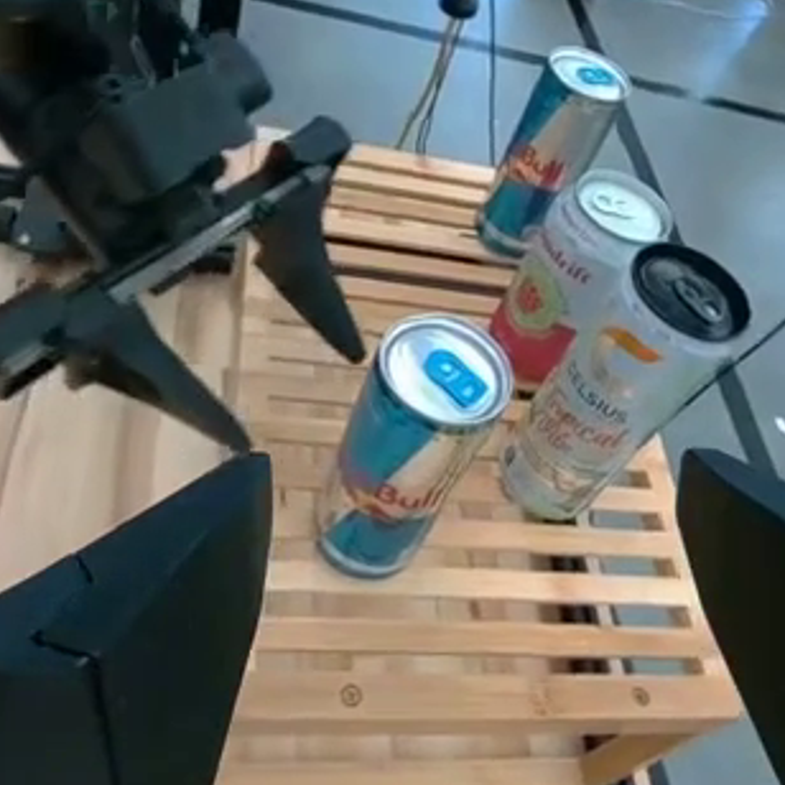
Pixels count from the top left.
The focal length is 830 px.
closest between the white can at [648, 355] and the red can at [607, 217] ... white can
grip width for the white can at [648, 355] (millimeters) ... 50
